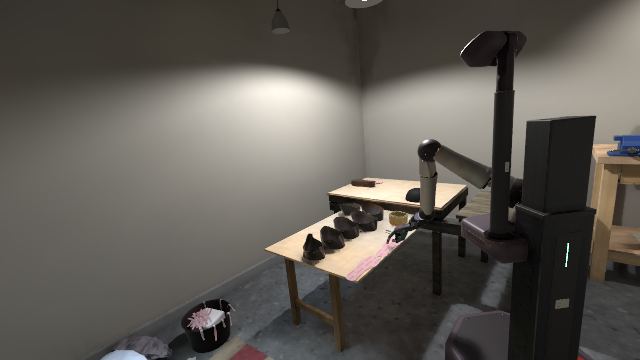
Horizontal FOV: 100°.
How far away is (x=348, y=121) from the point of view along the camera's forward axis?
3.236 m

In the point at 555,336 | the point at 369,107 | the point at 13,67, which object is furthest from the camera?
the point at 369,107

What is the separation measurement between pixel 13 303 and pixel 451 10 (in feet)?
12.234

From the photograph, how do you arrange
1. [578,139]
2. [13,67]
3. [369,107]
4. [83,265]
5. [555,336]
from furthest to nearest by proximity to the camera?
[369,107]
[83,265]
[13,67]
[555,336]
[578,139]

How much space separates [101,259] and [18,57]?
107.5cm

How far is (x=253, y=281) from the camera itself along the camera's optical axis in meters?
2.283

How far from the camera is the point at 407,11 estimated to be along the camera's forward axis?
2.837 meters

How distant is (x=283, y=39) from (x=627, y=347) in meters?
3.006

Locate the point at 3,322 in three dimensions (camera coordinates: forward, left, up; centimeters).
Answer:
(128.6, 150.0, -67.5)

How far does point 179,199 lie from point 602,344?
2.556 meters

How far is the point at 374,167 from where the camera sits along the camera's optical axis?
11.513 ft

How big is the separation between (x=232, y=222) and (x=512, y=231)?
6.027 ft

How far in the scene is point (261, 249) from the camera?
239.8cm

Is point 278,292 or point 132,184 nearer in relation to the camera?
point 132,184

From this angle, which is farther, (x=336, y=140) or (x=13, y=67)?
(x=336, y=140)

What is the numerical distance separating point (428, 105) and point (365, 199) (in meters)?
1.469

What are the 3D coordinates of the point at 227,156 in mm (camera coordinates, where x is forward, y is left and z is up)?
(2092, 713, 181)

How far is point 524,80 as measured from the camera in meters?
2.340

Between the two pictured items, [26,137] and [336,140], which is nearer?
[26,137]

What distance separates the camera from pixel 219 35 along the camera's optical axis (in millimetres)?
1979

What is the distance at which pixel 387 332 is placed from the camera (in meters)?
1.610

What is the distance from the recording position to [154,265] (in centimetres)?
176.0

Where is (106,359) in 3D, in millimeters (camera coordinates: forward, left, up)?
(1367, 1075, -904)
